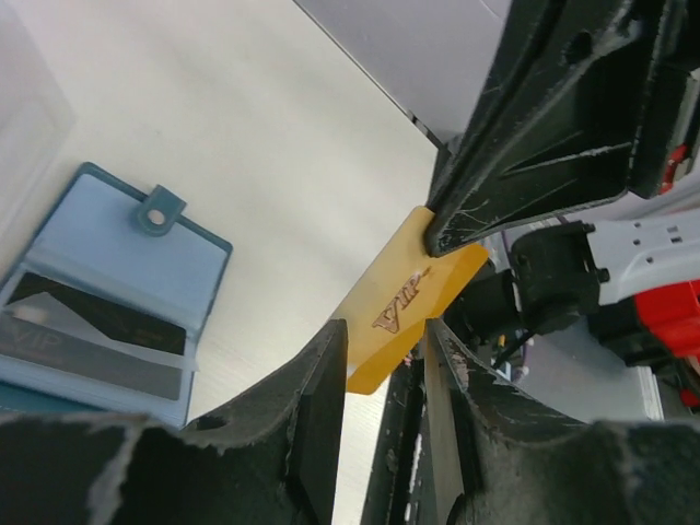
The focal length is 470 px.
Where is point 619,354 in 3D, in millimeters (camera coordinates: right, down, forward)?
(450, 154, 747)

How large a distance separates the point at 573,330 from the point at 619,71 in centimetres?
61.0

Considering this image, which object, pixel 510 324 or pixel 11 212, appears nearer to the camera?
pixel 11 212

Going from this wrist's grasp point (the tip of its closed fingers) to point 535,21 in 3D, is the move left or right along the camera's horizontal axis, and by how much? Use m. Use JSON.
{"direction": "right", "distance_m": 0.048}

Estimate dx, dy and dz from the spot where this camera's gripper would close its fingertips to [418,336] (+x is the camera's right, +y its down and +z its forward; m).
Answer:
(0.018, 0.012, 0.049)

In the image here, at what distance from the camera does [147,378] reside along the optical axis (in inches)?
9.70

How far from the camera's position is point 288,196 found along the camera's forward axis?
40.6 centimetres

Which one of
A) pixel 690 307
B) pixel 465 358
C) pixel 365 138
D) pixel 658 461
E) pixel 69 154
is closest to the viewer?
pixel 658 461

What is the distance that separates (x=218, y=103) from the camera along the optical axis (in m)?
0.395

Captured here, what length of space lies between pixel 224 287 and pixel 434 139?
44.8 centimetres

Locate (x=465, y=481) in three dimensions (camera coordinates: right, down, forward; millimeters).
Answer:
(16, 31, 65)

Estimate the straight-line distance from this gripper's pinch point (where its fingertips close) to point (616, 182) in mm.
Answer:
107

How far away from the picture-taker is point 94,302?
263 mm

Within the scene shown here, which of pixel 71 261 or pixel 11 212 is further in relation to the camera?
pixel 71 261

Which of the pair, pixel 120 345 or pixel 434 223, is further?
pixel 120 345

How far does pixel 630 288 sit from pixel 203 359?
34.2cm

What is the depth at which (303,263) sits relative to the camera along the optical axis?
1.274ft

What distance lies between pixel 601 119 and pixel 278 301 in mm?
255

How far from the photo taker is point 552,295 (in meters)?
0.393

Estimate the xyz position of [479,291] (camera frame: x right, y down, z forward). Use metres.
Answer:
(0.132, 0.029, 0.469)

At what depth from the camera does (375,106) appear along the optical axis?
55.9 centimetres

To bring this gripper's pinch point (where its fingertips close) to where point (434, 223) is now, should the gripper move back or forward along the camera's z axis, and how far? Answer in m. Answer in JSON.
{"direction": "forward", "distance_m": 0.019}

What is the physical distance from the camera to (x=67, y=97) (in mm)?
312

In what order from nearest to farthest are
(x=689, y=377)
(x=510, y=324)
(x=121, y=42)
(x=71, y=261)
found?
(x=71, y=261), (x=121, y=42), (x=510, y=324), (x=689, y=377)

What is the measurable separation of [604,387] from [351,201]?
501 millimetres

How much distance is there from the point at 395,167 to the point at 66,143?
0.325 meters

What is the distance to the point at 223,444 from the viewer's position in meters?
0.042
